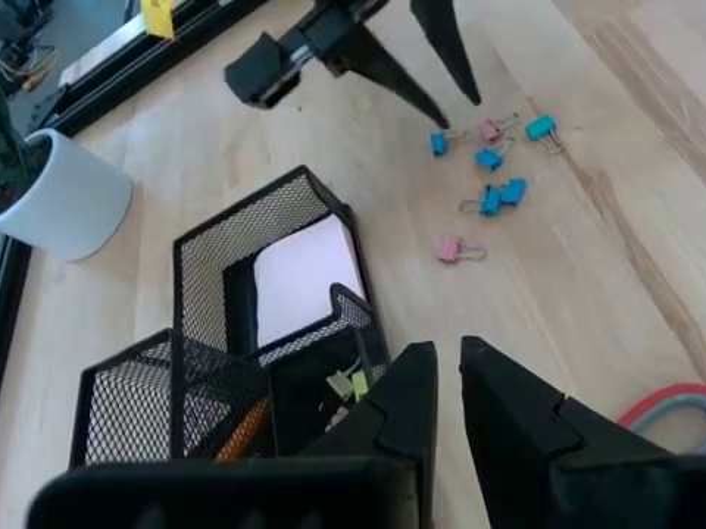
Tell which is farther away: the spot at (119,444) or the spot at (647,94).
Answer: The spot at (647,94)
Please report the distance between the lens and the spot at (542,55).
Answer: ~11.6 in
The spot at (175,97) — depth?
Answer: ~20.4 in
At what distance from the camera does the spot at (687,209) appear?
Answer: ~8.3 in
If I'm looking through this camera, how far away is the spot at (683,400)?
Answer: ~6.9 in
